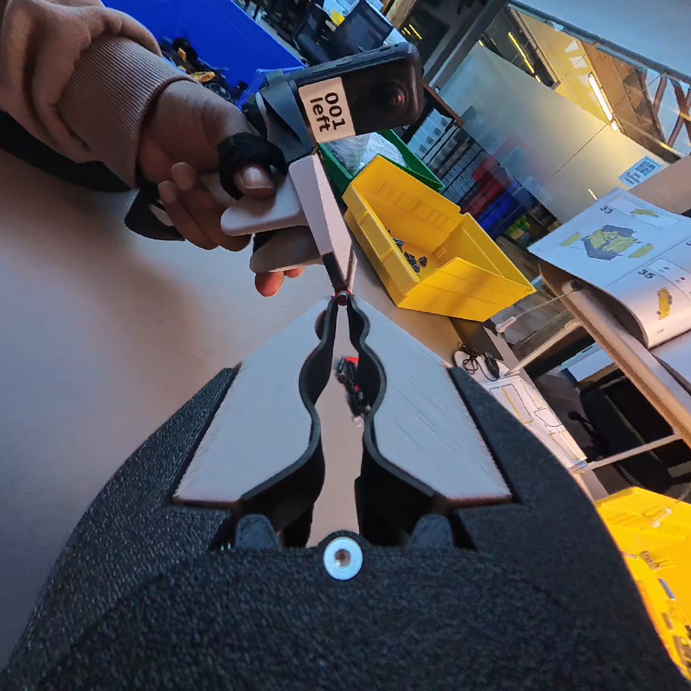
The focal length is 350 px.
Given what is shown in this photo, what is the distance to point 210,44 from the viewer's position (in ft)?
1.831

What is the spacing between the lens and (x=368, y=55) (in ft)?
0.699

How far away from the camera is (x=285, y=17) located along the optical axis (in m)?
4.779

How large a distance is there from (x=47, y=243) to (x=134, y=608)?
24.7 centimetres

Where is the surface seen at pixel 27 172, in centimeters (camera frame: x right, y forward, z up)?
(-21.9, 23.6, 12.0)

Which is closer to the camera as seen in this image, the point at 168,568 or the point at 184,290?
the point at 168,568

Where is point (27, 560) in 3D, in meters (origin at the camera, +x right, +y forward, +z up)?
(-0.118, 0.133, -0.080)

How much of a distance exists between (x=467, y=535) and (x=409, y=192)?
579 millimetres

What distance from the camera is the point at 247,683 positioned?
42 mm

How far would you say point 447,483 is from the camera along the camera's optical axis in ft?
0.220

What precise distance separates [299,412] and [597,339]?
0.402 metres

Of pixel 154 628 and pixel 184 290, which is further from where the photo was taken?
pixel 184 290

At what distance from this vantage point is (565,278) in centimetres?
39.6

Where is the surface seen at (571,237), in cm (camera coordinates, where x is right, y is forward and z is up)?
(26.2, 39.5, 12.6)

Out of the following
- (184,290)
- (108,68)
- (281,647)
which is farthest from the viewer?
(184,290)

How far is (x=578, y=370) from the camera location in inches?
137.43

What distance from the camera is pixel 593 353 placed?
11.176 ft

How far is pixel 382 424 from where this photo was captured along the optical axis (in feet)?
0.261

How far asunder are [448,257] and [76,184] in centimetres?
60.0

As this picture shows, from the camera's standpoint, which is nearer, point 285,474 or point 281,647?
point 281,647

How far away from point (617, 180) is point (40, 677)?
479.4 cm

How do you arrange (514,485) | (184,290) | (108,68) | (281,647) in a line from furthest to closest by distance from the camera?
(184,290), (108,68), (514,485), (281,647)

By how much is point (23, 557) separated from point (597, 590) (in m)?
0.182
